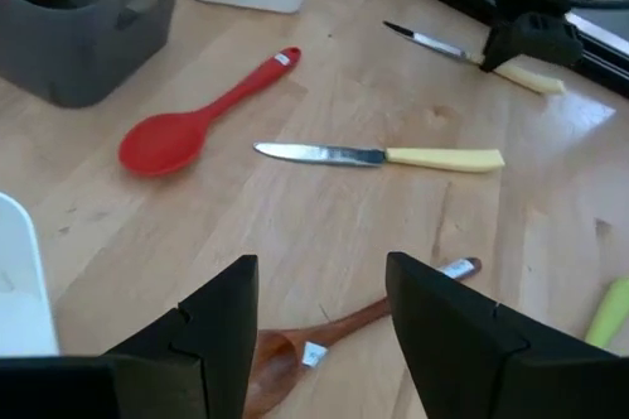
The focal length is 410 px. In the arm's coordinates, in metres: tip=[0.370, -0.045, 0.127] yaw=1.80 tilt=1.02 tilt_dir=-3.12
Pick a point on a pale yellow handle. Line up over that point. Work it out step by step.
Pale yellow handle: at (473, 160)
Where the gripper would land: (223, 374)
Offset right in the picture ≈ 0.195 m
Offset up in the picture ≈ 0.178 m
Picture right, in the arm's axes = (cos(yaw), sin(yaw)) = (cos(1.80), sin(1.80)) = (-0.227, 0.974)
Picture up, in the arm's axes = (-sin(yaw), cos(yaw)) = (-0.974, -0.227)
Move = offset right · picture right + offset up · picture up = 0.195 · (-0.227, 0.974) + 0.178 · (-0.974, -0.227) = (-0.218, 0.150) m
Goal = tip + move = (0.370, -0.045) + (-0.218, 0.150) = (0.152, 0.105) m
Length of the move = √((-0.218)² + 0.150²) = 0.265 m
Lined up already (within 0.02 m)? 0.265 ≥ 0.02, so no
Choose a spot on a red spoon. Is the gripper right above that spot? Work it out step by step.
Red spoon: at (161, 143)
Where the gripper would land: (223, 374)
Offset right in the picture ≈ -0.053 m
Offset up in the picture ≈ 0.133 m
Picture right, in the arm's axes = (cos(yaw), sin(yaw)) = (cos(1.80), sin(1.80)) = (-0.227, 0.974)
Picture up, in the arm's axes = (-sin(yaw), cos(yaw)) = (-0.974, -0.227)
Move = offset right · picture right + offset up · picture up = -0.053 · (-0.227, 0.974) + 0.133 · (-0.974, -0.227) = (-0.118, -0.082) m
Goal = tip + move = (0.370, -0.045) + (-0.118, -0.082) = (0.252, -0.127) m
Length of the move = √((-0.118)² + (-0.082)²) = 0.144 m
Lined up (within 0.02 m)? 0.144 ≥ 0.02, so no
